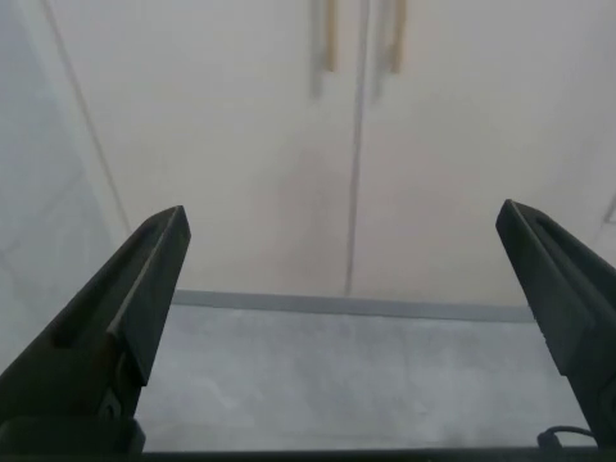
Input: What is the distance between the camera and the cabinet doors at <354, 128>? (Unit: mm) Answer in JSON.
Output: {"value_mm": 585}
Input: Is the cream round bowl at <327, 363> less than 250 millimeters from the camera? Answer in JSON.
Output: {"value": null}
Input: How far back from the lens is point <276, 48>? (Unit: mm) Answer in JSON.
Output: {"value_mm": 524}
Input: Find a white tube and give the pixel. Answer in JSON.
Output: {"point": null}
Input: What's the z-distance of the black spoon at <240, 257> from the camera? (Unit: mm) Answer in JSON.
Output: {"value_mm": null}
